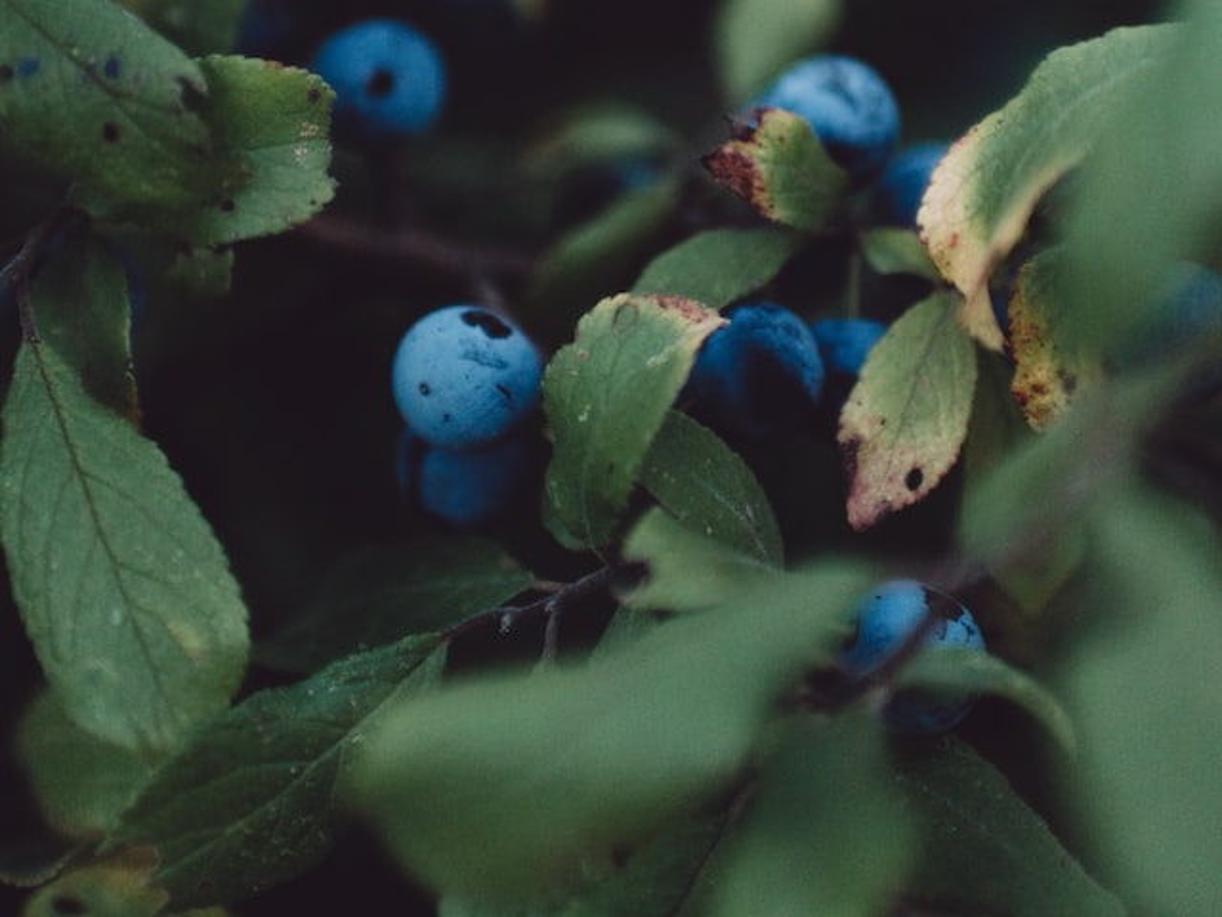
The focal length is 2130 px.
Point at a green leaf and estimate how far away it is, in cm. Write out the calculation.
Location: (589, 742)
Edge pixels: (386, 841), (863, 581)
Size in pixels = √((863 − 386)² + (841 − 581)²) = 543 px
Real size ≈ 3.4 cm
Distance from the camera = focal length × real size ÷ size in pixels = 2130 × 3.4 ÷ 543 = 13.3 cm
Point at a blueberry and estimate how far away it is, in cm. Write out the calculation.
Location: (890, 637)
Edge pixels: (894, 579), (932, 732)
Size in pixels = √((932 − 894)² + (732 − 579)²) = 158 px
Real size ≈ 1.3 cm
Distance from the camera = focal length × real size ÷ size in pixels = 2130 × 1.3 ÷ 158 = 17.5 cm
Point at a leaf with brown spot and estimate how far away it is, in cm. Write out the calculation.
Location: (1028, 159)
Edge pixels: (940, 270), (1154, 25)
Size in pixels = √((1154 − 940)² + (270 − 25)²) = 325 px
Real size ≈ 2.6 cm
Distance from the camera = focal length × real size ÷ size in pixels = 2130 × 2.6 ÷ 325 = 17.0 cm
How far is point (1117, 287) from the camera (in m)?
0.13
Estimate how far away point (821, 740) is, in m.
0.15
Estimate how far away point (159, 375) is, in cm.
23.8
